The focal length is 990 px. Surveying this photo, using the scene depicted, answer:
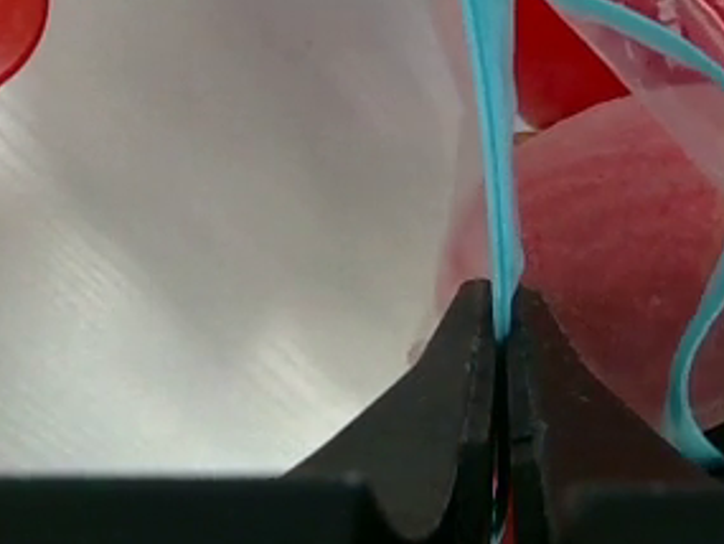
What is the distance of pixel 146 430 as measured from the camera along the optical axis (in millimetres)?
291

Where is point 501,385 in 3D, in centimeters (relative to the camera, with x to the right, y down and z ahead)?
(1.5, 1.2, 10.7)

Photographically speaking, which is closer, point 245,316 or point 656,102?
point 656,102

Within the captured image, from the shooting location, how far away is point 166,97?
279 millimetres

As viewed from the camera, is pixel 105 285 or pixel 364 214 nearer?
pixel 105 285

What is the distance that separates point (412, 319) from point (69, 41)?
13.2 cm

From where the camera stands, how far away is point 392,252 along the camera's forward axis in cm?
31.6

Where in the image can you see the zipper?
[481,97]

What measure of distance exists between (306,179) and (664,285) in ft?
0.546

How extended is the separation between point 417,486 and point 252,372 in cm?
22.8

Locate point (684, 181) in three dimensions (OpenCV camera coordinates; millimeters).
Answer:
(50, -14, 147)

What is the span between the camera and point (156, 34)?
27.5cm

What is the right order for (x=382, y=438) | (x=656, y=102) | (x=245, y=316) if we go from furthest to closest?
(x=245, y=316), (x=656, y=102), (x=382, y=438)

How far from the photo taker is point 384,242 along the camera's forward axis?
31.4 centimetres

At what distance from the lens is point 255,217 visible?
0.295 meters

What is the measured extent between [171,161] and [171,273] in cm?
3.1

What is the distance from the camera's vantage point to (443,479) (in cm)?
7.9

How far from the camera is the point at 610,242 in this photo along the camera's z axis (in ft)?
0.494
